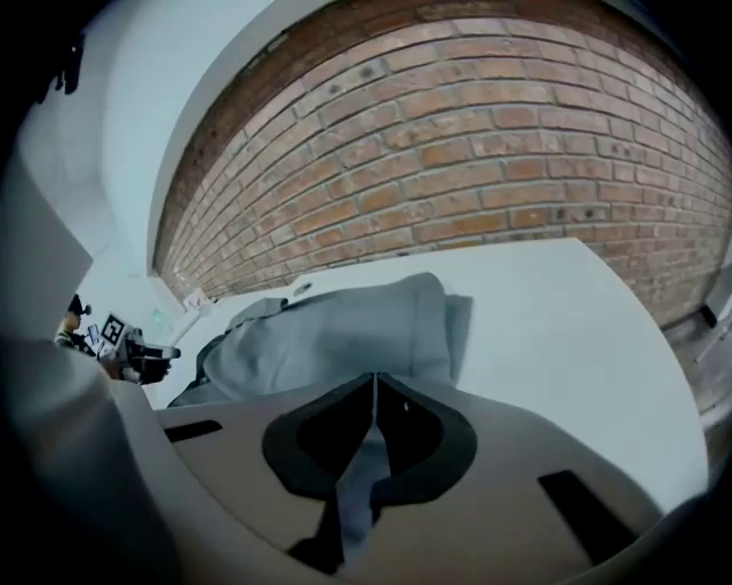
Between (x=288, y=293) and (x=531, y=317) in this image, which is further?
(x=288, y=293)

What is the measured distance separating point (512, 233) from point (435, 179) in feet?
0.795

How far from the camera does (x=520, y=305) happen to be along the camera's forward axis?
0.195 meters

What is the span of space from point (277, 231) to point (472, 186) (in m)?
0.601

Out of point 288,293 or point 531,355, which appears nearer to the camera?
point 531,355

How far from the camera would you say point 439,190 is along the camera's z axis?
0.358 metres

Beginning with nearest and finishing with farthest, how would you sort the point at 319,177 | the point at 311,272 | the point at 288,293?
the point at 319,177 → the point at 288,293 → the point at 311,272

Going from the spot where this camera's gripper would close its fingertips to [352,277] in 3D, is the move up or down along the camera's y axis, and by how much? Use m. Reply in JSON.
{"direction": "up", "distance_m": 0.090}

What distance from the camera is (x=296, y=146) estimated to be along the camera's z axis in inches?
13.95

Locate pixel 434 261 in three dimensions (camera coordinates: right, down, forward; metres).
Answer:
(0.126, -0.066, 0.357)

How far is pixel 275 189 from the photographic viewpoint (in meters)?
0.442

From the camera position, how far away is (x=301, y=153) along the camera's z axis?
1.197ft

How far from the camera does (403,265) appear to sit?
0.386m

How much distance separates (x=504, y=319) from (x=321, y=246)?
51.6 cm

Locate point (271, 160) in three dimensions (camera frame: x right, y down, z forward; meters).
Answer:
(-0.300, -0.381, 0.386)

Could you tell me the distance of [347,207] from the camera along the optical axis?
0.438m

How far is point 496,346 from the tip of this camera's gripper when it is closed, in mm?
159

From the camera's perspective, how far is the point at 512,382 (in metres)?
0.133

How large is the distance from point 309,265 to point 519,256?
1.997 ft

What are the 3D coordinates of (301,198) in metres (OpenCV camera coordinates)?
(-0.215, -0.274, 0.447)

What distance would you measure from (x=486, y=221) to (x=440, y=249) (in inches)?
5.48

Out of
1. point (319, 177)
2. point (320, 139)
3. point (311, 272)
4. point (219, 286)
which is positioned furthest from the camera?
point (219, 286)

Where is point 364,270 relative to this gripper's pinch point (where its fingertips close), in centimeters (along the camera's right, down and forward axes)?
(-2.0, -10.7, 32.5)

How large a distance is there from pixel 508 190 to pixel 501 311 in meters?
0.316

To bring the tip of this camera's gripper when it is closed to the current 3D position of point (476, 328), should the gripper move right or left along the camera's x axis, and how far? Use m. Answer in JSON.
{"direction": "right", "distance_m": 0.135}

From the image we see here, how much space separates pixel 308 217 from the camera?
482mm

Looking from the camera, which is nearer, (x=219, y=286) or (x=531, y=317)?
(x=531, y=317)
